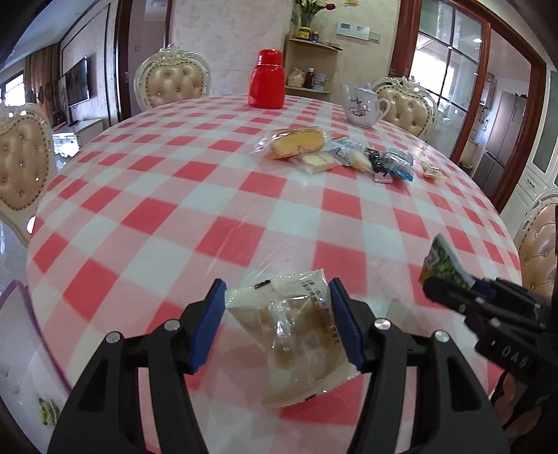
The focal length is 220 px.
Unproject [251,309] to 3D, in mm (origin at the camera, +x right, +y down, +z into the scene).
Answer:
(-14, 42, 107)

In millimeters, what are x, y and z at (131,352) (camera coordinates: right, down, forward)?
(-56, 47, 58)

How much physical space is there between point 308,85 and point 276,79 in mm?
836

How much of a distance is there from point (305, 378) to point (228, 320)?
7.8 cm

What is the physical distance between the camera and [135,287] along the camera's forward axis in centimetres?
15.5

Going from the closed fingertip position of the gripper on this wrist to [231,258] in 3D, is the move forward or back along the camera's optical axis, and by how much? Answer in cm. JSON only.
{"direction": "forward", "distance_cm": 6.5}

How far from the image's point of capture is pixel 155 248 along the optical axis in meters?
0.191

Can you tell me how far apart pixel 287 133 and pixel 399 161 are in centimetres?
21.9

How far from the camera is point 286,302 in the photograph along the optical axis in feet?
0.359

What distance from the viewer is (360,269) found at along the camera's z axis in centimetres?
20.2

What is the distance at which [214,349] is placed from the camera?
13.2 cm

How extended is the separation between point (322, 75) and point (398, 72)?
60.1cm

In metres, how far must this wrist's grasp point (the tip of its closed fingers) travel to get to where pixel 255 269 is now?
0.063

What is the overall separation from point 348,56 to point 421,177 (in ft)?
4.550

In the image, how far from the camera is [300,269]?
195 mm

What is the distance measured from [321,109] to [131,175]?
80.4 centimetres

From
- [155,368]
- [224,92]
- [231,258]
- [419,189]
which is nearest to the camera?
[155,368]

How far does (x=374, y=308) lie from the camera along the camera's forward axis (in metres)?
0.170

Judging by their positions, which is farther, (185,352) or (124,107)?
(124,107)

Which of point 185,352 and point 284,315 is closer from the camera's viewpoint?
point 185,352

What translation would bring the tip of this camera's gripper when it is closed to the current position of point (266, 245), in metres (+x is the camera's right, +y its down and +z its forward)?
(-0.012, -0.019, 0.082)

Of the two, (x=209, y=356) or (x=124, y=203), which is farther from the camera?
(x=124, y=203)

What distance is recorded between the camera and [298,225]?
0.790 feet

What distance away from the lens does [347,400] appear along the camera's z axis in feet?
0.363

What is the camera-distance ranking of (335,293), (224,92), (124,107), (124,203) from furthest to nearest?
(124,107) → (224,92) → (124,203) → (335,293)

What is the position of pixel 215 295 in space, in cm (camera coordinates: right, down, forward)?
(-3.1, 3.2, 10.0)

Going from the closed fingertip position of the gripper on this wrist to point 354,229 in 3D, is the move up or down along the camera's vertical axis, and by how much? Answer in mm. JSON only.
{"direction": "up", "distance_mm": 35}
